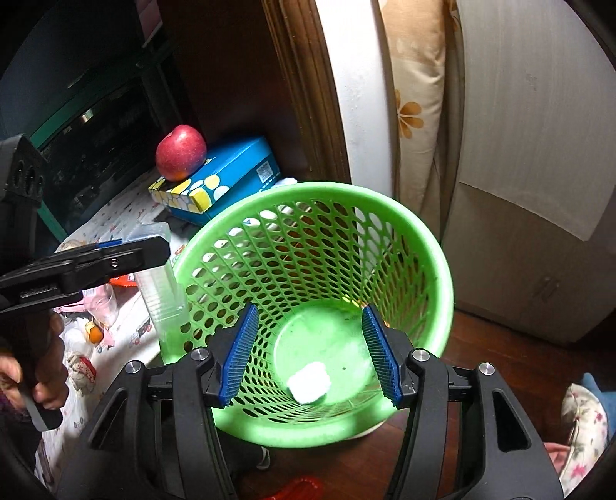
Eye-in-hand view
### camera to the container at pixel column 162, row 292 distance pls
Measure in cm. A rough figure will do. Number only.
14

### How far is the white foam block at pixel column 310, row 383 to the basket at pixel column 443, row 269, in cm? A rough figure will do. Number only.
26

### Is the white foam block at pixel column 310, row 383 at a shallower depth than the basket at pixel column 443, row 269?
No

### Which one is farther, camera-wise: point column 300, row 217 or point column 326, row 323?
point column 326, row 323

